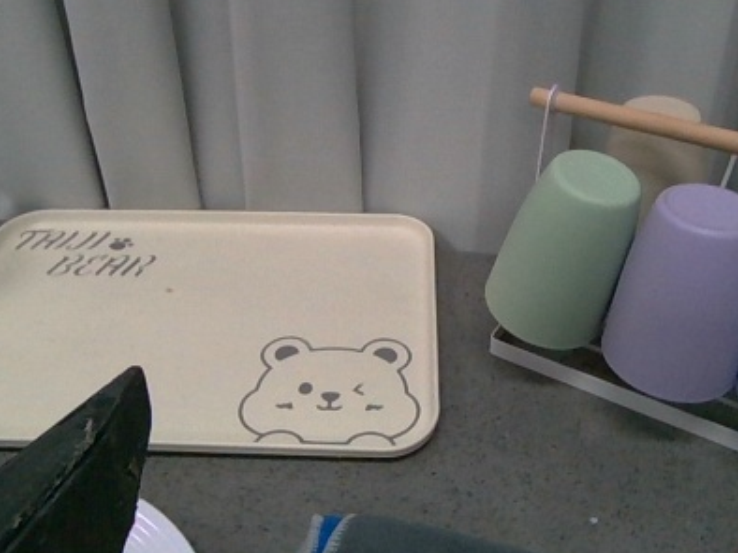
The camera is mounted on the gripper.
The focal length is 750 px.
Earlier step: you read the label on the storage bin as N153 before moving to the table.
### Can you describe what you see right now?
A cream tray with a bear drawing lies on a speckled grey surface in front of a grey curtain, beside a rack of upside-down cups, with part of a white round item and a dark cloth at the bottom.

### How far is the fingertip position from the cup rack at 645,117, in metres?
0.416 m.

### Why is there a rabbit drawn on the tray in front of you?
It's a bear, not a rabbit.

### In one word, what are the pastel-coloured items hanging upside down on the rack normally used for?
Drinking

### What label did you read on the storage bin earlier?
It was N153.

